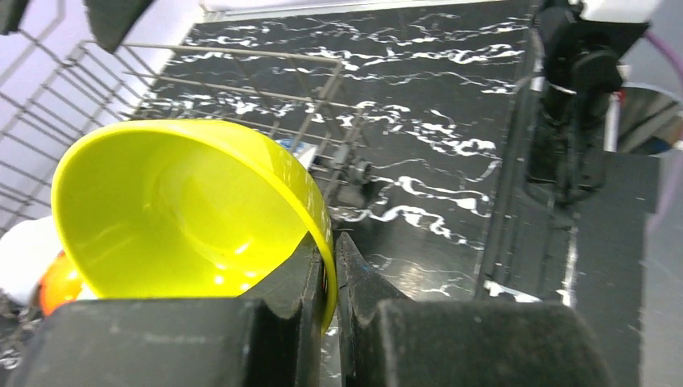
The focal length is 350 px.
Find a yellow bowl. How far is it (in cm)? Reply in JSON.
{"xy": [188, 203], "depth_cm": 17.1}
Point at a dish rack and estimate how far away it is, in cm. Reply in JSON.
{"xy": [96, 100], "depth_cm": 60.7}
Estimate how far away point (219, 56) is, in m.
0.707
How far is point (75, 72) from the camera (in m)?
0.556
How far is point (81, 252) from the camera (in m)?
0.142
